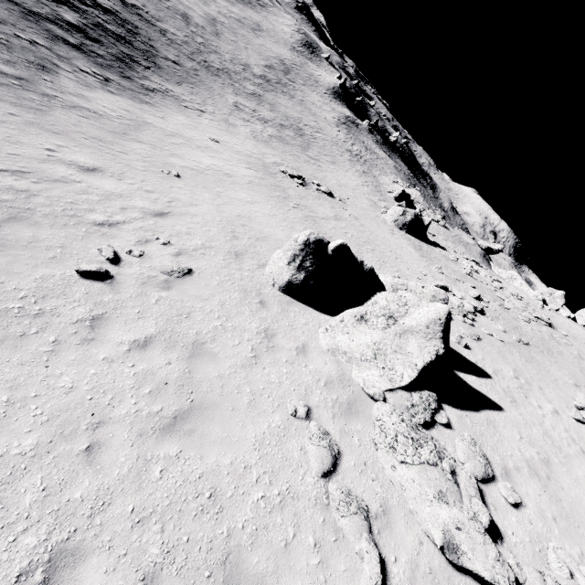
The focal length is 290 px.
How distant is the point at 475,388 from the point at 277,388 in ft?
25.0

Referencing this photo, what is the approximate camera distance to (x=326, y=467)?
595cm

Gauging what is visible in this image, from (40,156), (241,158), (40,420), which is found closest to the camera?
(40,420)

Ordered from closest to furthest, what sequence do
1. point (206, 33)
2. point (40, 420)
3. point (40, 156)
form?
point (40, 420), point (40, 156), point (206, 33)

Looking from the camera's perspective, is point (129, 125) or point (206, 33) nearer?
point (129, 125)

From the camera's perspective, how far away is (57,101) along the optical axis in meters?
14.2

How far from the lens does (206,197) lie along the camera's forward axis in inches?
571

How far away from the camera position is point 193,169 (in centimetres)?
1680

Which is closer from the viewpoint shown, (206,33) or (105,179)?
(105,179)

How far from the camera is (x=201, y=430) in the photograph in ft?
18.5

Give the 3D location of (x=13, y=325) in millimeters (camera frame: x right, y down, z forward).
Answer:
(-5411, 647, 5668)

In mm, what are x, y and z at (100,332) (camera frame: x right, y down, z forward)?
(-4199, 868, 6383)

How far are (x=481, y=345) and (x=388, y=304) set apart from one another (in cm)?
697

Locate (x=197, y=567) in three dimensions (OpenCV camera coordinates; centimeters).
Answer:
(-135, 392, 418)

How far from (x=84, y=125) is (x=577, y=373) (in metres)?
27.4

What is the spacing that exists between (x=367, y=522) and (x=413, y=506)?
114cm

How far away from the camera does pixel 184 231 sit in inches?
436

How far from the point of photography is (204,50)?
4494 cm

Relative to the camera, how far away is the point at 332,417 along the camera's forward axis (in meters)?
7.10

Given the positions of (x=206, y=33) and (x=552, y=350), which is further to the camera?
(x=206, y=33)

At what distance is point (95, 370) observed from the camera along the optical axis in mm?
5719

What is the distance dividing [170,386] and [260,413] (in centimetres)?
201

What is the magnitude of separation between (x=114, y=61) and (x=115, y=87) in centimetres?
523
